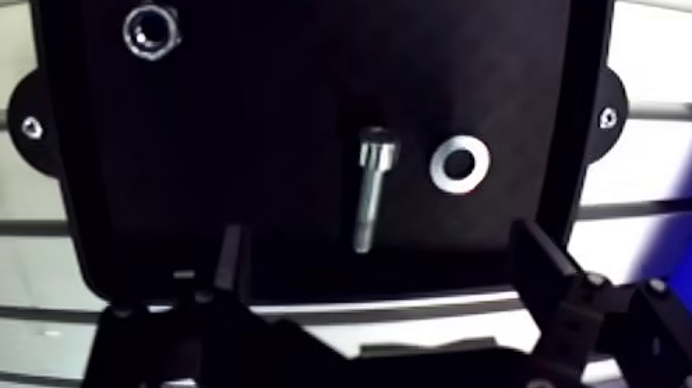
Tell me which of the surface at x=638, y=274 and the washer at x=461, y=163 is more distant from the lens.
surface at x=638, y=274
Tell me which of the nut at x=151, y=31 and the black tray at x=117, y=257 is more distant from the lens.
black tray
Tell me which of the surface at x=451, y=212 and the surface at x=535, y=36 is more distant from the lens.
surface at x=451, y=212
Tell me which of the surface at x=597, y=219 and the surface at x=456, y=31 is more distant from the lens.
surface at x=597, y=219
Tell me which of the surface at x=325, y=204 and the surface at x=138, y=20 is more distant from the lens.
surface at x=325, y=204
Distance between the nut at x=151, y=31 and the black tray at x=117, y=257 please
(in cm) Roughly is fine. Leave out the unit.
9
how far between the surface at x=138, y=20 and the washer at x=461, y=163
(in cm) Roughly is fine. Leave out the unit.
13
